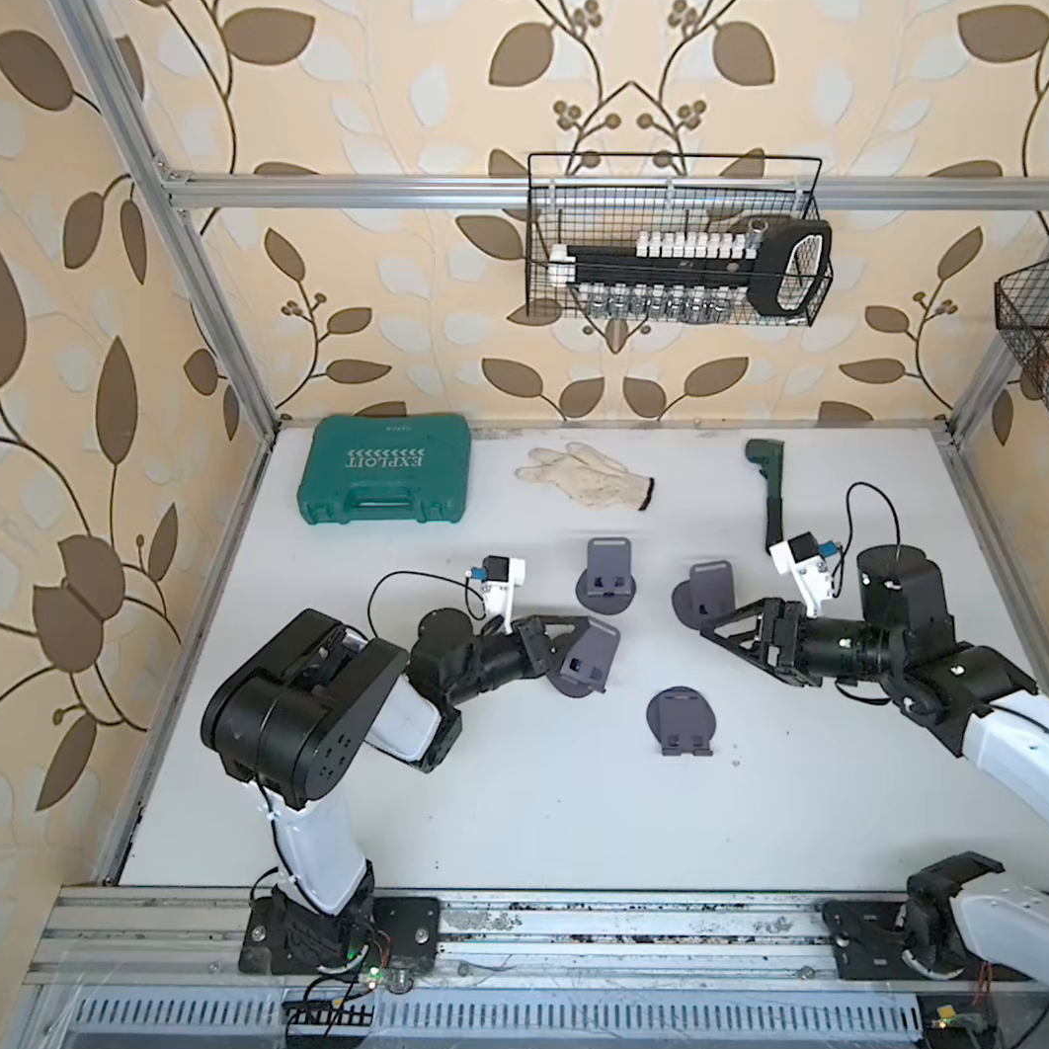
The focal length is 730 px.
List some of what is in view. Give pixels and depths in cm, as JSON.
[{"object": "aluminium mounting rail", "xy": [133, 939], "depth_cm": 76.9}, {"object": "green plastic tool case", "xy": [358, 466], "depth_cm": 111.3}, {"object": "socket bit set holder", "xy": [767, 268], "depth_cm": 84.5}]
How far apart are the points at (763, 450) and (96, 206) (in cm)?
96.2
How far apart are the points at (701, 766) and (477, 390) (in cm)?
67.8
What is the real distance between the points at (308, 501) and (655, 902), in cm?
70.0
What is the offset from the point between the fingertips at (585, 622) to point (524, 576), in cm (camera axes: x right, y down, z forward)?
-7.1, -6.1, -3.7
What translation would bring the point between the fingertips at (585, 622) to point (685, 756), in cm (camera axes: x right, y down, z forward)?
11.7, 15.3, -3.0
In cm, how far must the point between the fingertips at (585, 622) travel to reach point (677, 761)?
19.6
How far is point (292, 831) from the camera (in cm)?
55.2
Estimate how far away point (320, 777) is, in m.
0.497
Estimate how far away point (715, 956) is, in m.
0.750
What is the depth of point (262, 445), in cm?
126.4
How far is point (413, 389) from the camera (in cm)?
120.9
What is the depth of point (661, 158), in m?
0.912
